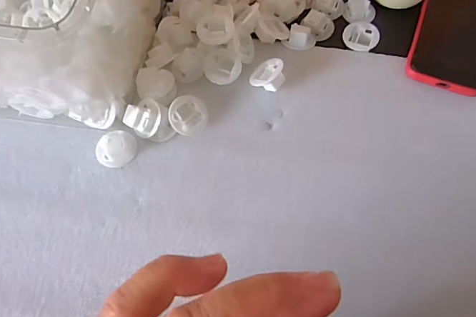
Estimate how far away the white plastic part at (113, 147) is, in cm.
33.7
